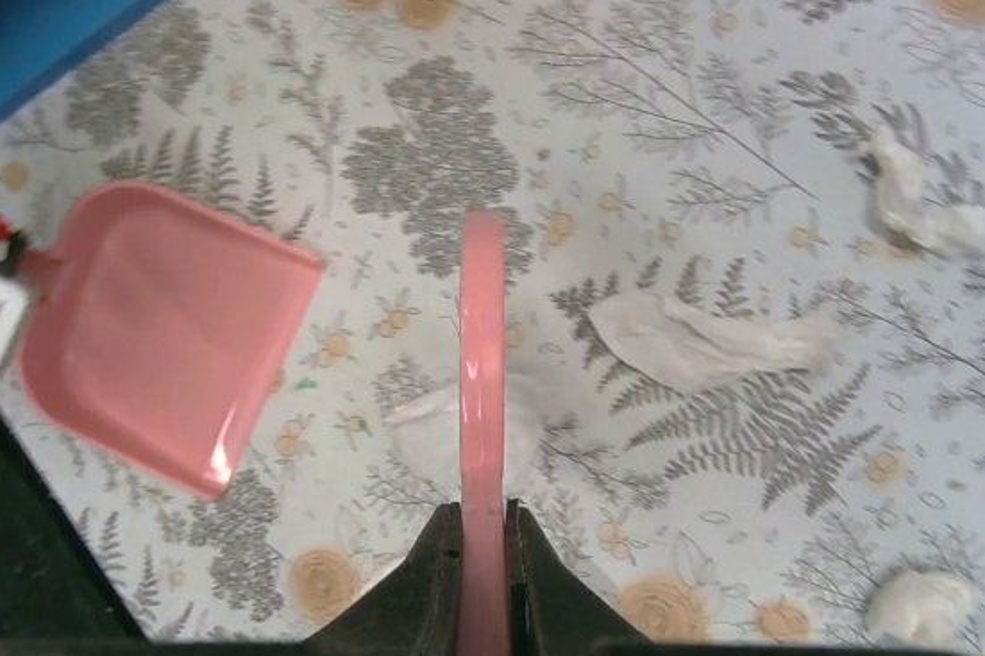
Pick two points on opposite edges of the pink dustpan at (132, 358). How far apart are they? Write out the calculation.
Physical span ≈ 14.1 cm
Endpoints: (95, 442), (200, 206)
Span in the image = √((200 - 95)² + (442 - 206)²) = 258 px
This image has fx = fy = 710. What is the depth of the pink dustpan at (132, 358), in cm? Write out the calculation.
Distance = focal length · physical span / span in the image = 710 · 14.1 / 258 = 38.8 cm
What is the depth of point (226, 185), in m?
0.390
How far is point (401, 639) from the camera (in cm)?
7.9
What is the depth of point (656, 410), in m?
0.329
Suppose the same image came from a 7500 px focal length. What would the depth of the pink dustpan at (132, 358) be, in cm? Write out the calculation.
Distance = focal length · physical span / span in the image = 7500 · 14.1 / 258 = 409.9 cm
